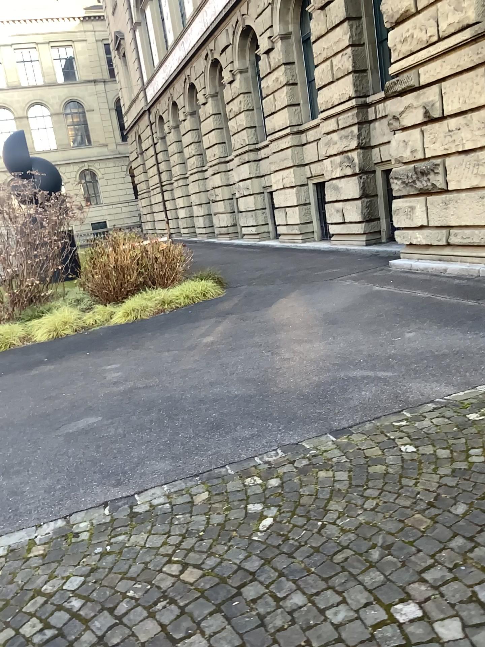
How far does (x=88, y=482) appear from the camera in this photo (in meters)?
3.40

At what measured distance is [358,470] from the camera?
3.00 metres

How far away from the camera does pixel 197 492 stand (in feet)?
10.0

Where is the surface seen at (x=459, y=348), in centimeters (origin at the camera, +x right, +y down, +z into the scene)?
(187, 28, 463)

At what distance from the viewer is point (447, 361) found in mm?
4402

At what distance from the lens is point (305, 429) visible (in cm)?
364

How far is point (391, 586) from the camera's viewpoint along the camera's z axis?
2.11 meters

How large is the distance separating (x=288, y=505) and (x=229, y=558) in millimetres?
462

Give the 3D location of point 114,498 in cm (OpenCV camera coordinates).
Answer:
(-74, 106, 316)

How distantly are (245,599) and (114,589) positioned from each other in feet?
1.99

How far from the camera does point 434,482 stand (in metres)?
2.75

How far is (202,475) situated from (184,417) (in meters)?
1.00

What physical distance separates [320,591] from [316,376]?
2.55 metres

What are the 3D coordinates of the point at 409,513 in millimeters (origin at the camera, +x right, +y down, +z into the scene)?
(786, 920, 2535)

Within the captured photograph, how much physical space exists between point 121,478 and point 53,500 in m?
0.41

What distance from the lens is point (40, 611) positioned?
2303mm

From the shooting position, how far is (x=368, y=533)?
2.44 m
